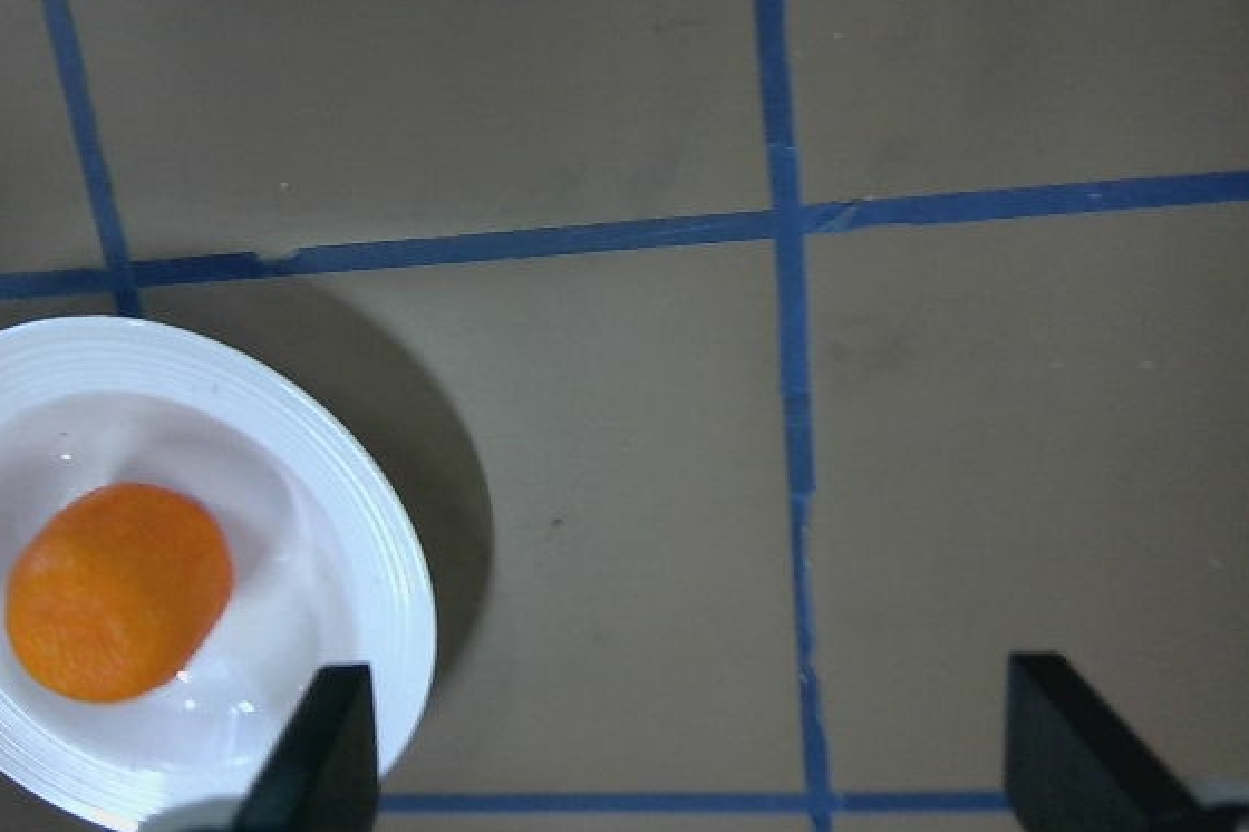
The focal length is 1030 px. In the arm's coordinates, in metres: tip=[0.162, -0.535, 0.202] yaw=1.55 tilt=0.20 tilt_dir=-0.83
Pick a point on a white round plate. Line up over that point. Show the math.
White round plate: pixel (54, 409)
Spot straight below the gripper: (729, 341)
Offset right in the image ≈ -0.241 m
Offset up in the image ≈ -0.024 m
Image right, in the arm's axes = (cos(yaw), sin(yaw)) = (cos(1.55), sin(1.55)) = (0.021, 1.000)
Image up, in the arm's axes = (-sin(yaw), cos(yaw)) = (-1.000, 0.021)
Move = offset right × image right + offset up × image up = -0.241 × (0.021, 1.000) + (-0.024) × (-1.000, 0.021) = (0.019, -0.242) m
Goal = tip + move = (0.162, -0.535) + (0.019, -0.242) = (0.181, -0.777) m
Distance to move = √(0.019² + (-0.242)²) = 0.243 m
Lined up already (within 0.02 m)? 0.243 ≥ 0.02, so no
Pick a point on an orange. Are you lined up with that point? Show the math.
Orange: pixel (119, 587)
Spot straight below the gripper: (729, 341)
Offset right in the image ≈ -0.199 m
Offset up in the image ≈ -0.073 m
Image right, in the arm's axes = (cos(yaw), sin(yaw)) = (cos(1.55), sin(1.55)) = (0.021, 1.000)
Image up, in the arm's axes = (-sin(yaw), cos(yaw)) = (-1.000, 0.021)
Move = offset right × image right + offset up × image up = -0.199 × (0.021, 1.000) + (-0.073) × (-1.000, 0.021) = (0.069, -0.201) m
Goal = tip + move = (0.162, -0.535) + (0.069, -0.201) = (0.231, -0.736) m
Distance to move = √(0.069² + (-0.201)²) = 0.213 m
Lined up (within 0.02 m)? 0.213 ≥ 0.02, so no
